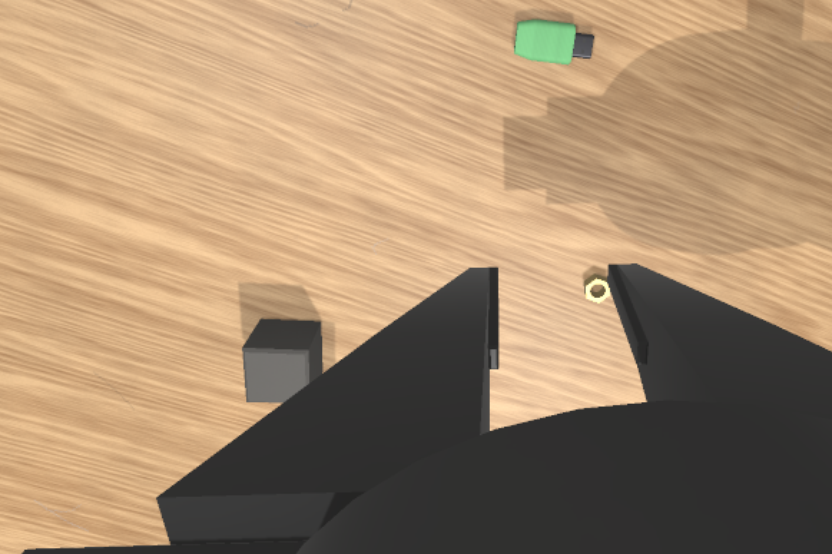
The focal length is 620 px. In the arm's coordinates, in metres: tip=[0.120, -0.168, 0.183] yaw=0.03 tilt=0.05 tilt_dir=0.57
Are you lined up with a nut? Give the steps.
Nut: pixel (600, 292)
Spot straight below the gripper: (516, 151)
Error right in the picture ~ 0.033 m
Error up in the picture ~ -0.060 m
Picture right, in the arm's axes = (cos(yaw), sin(yaw)) = (cos(0.03), sin(0.03)) = (1.000, 0.030)
Picture up, in the arm's axes = (-sin(yaw), cos(yaw)) = (-0.030, 1.000)
Move = error right * picture right + error up * picture up = 0.033 * (1.000, 0.030) + (-0.060) * (-0.030, 1.000) = (0.035, -0.059) m
New position = tip + move = (0.120, -0.168) + (0.035, -0.059) = (0.155, -0.227) m
Distance to move = sqrt(0.035**2 + (-0.059)**2) = 0.069 m
Lined up (within 0.02 m)? 0.069 >= 0.02, so no
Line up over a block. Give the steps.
Block: pixel (281, 358)
Spot straight below the gripper: (516, 151)
Error right in the picture ~ -0.091 m
Error up in the picture ~ -0.069 m
Picture right, in the arm's axes = (cos(yaw), sin(yaw)) = (cos(0.03), sin(0.03)) = (1.000, 0.030)
Picture up, in the arm's axes = (-sin(yaw), cos(yaw)) = (-0.030, 1.000)
Move = error right * picture right + error up * picture up = -0.091 * (1.000, 0.030) + (-0.069) * (-0.030, 1.000) = (-0.089, -0.072) m
New position = tip + move = (0.120, -0.168) + (-0.089, -0.072) = (0.031, -0.240) m
Distance to move = sqrt((-0.089)**2 + (-0.072)**2) = 0.114 m
Lined up before moving (within 0.02 m)? 0.114 >= 0.02, so no
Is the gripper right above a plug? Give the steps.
Plug: pixel (552, 42)
Spot straight below the gripper: (516, 151)
Error right in the picture ~ 0.012 m
Error up in the picture ~ 0.040 m
Picture right, in the arm's axes = (cos(yaw), sin(yaw)) = (cos(0.03), sin(0.03)) = (1.000, 0.030)
Picture up, in the arm's axes = (-sin(yaw), cos(yaw)) = (-0.030, 1.000)
Move = error right * picture right + error up * picture up = 0.012 * (1.000, 0.030) + 0.040 * (-0.030, 1.000) = (0.011, 0.040) m
New position = tip + move = (0.120, -0.168) + (0.011, 0.040) = (0.131, -0.128) m
Distance to move = sqrt(0.011**2 + 0.040**2) = 0.041 m
Lined up (within 0.02 m)? 0.041 >= 0.02, so no
